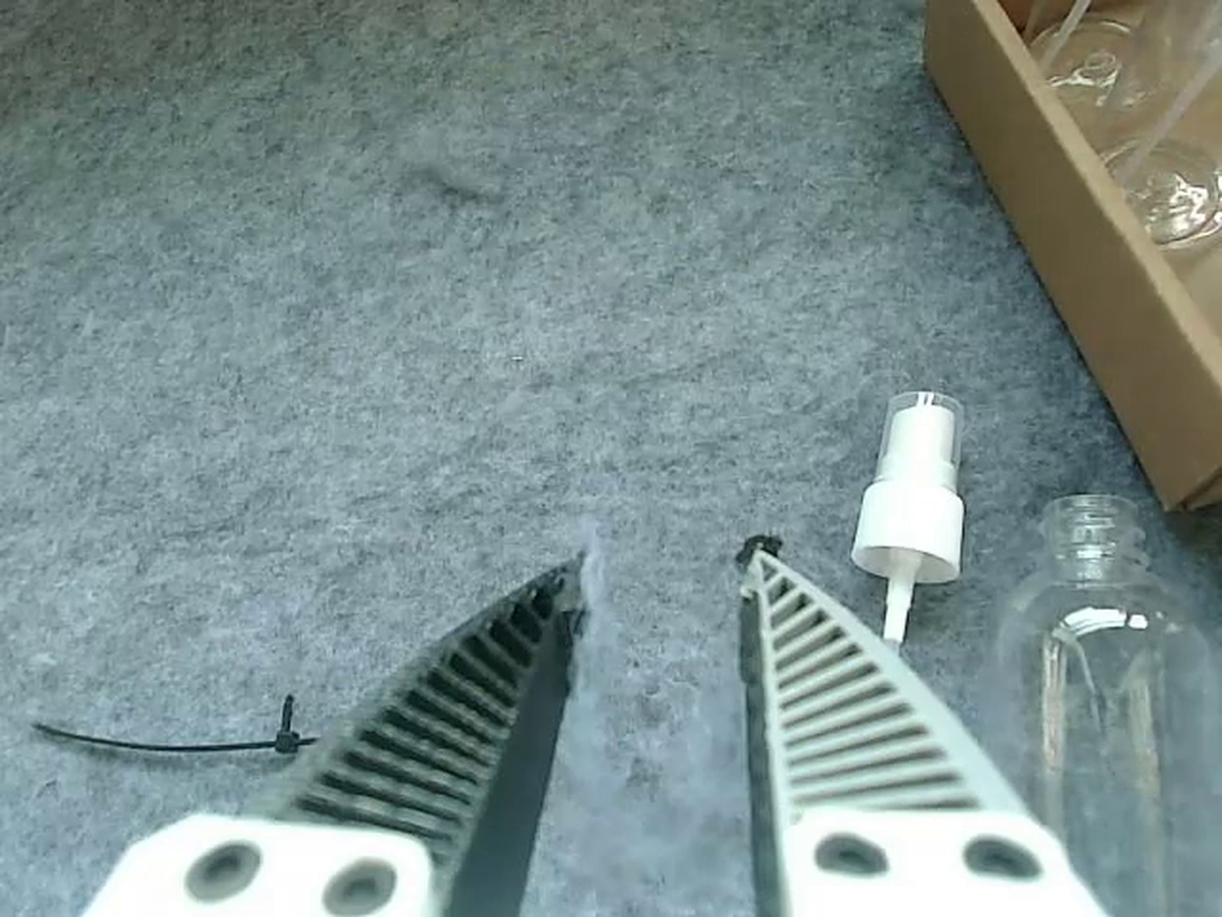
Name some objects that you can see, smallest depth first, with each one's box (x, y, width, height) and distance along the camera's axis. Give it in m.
1. brown cardboard box: [926, 0, 296, 508], 0.186 m
2. clear plastic bottle: [983, 495, 239, 422], 0.186 m
3. white spray pump: [852, 392, 112, 252], 0.190 m
4. black cable tie: [32, 695, 285, 60], 0.213 m

